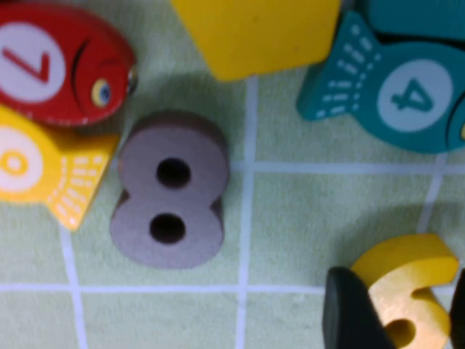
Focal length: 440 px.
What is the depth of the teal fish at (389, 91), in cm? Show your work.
True size ~ 2.0 cm
Edge pixels: (376, 136), (405, 41)
Size in the image = sqrt((405 - 376)**2 + (136 - 41)**2) = 99 px
Depth = focal length * true size / size in the image = 440 * 2.0 / 99 = 8.9 cm
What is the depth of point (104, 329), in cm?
13.0
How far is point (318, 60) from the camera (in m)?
0.09
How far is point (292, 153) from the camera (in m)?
0.11
